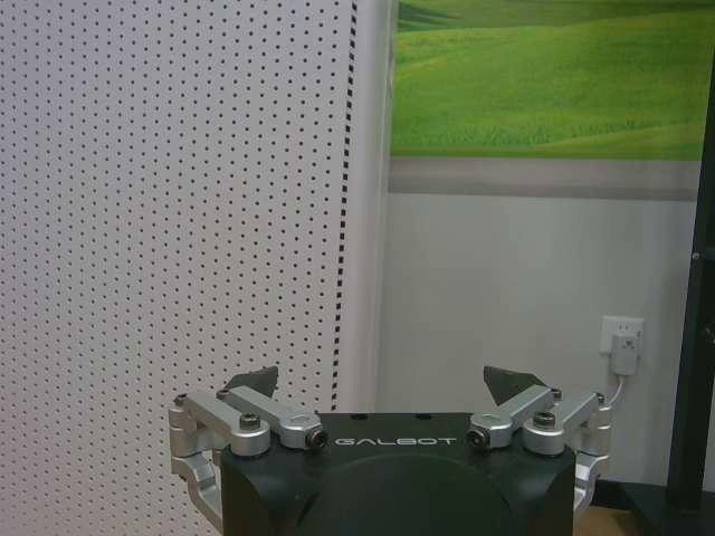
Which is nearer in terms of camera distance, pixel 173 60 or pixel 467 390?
pixel 173 60

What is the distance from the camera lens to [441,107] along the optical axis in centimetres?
98.7

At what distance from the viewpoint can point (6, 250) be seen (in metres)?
0.585

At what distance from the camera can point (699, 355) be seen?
31.59 inches

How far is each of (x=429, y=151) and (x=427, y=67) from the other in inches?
7.36

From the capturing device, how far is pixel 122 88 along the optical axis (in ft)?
1.781

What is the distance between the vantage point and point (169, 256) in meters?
0.549

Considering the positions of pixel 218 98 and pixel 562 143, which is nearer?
pixel 218 98

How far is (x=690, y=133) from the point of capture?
905 mm

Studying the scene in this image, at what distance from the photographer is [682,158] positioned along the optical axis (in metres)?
0.911

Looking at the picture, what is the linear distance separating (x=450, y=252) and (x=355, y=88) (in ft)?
1.866

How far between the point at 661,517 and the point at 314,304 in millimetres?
793

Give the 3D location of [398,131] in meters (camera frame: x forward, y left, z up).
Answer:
(1.002, -0.090, 0.329)

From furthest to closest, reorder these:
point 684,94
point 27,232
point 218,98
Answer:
1. point 684,94
2. point 27,232
3. point 218,98

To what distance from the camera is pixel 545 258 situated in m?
0.973

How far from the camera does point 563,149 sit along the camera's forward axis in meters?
0.950

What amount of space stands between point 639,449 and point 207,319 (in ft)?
3.182

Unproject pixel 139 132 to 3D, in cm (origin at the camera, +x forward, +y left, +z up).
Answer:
(54.3, 27.3, 17.8)

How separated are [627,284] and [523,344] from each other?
255 mm

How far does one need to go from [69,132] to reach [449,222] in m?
0.732

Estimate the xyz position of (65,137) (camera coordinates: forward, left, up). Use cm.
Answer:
(55.9, 37.7, 17.7)

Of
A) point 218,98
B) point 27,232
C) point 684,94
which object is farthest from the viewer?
point 684,94
